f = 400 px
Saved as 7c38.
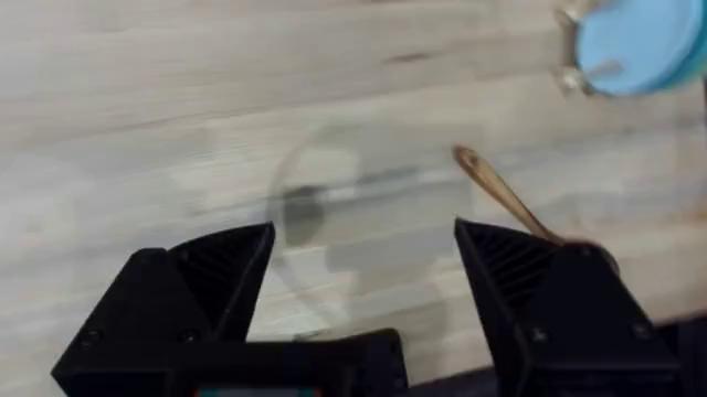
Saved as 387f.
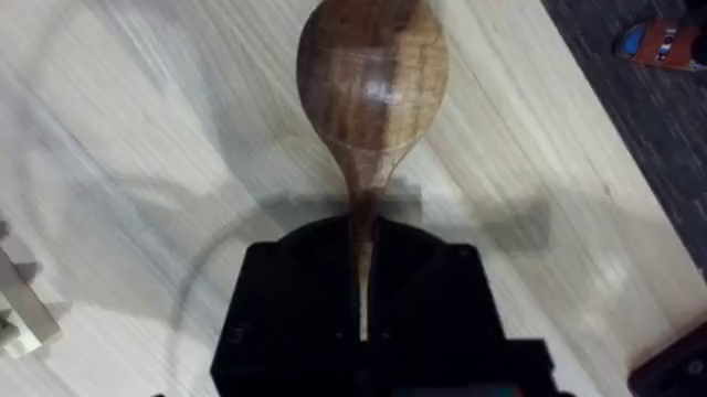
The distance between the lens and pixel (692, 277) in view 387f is 22.6cm.
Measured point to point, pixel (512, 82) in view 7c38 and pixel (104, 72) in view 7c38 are 39.8cm apart.
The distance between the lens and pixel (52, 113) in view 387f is 18.7cm.
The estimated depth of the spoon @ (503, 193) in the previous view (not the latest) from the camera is 42.7cm.
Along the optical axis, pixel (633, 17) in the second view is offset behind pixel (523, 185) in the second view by 94.5cm.
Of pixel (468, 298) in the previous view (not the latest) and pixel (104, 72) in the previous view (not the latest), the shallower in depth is pixel (104, 72) in the previous view (not the latest).
